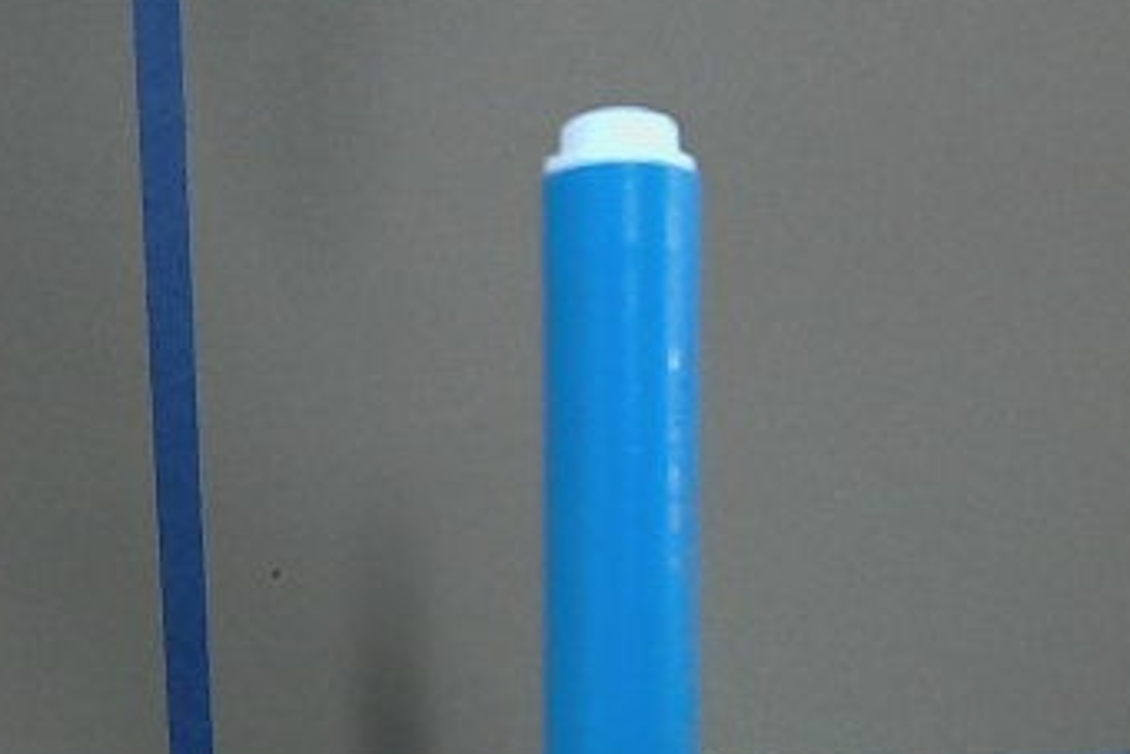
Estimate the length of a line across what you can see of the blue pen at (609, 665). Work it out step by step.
Actual span ≈ 1.3 cm
Edges: (546, 665), (696, 665)
Span in the image = 696 − 546 = 150 px
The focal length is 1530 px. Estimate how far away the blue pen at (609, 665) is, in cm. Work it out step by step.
Distance = focal length × actual span ÷ span in the image = 1530 × 1.3 ÷ 150 = 13.3 cm
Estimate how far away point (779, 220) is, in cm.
34.5
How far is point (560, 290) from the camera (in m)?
0.137
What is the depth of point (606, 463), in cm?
13.5
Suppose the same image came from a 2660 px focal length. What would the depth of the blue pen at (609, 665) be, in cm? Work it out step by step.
Distance = focal length × actual span ÷ span in the image = 2660 × 1.3 ÷ 150 = 23.1 cm
